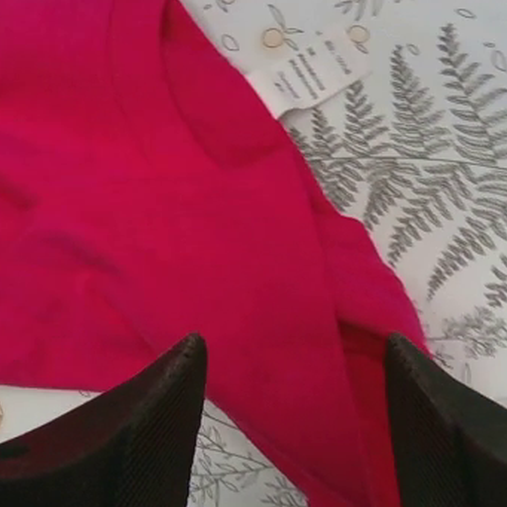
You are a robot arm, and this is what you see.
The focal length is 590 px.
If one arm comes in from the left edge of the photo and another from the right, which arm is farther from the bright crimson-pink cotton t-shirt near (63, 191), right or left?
right

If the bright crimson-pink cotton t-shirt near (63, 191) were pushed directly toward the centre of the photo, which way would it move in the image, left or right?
right

